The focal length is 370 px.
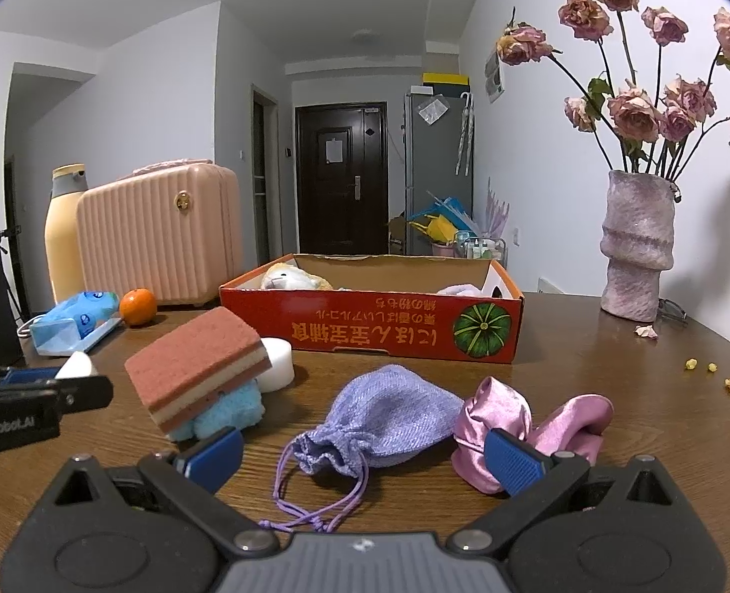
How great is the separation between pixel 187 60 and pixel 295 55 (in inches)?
74.45

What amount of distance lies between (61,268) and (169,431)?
0.615m

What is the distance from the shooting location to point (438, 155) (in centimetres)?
291.0

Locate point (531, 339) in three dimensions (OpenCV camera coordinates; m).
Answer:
(0.206, 0.049, 0.429)

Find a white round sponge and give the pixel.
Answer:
(279, 365)

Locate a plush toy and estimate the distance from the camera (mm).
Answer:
(291, 277), 421 mm

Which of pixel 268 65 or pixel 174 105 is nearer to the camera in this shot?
pixel 174 105

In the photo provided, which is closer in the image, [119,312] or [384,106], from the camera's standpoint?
[119,312]

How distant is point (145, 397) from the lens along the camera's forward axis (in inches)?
8.03

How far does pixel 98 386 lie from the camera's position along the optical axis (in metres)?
0.159

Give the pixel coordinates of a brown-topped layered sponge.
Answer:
[199, 368]

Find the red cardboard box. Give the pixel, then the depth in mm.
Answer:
(374, 328), 381 mm

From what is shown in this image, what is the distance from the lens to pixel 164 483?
0.067 meters

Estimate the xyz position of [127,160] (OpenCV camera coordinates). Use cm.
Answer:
(-200.3, -123.0, 256.9)

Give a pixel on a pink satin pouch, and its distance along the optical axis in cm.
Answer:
(529, 428), 19.3 cm

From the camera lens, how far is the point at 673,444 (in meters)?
0.210

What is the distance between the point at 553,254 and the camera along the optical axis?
1365mm

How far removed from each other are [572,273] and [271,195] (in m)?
3.543

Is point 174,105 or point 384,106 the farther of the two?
point 384,106

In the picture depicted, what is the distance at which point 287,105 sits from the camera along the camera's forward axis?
4296 mm

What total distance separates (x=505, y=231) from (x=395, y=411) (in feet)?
6.637

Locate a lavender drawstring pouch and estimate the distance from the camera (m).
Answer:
(389, 418), 0.233 m

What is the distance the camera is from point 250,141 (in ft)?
10.809
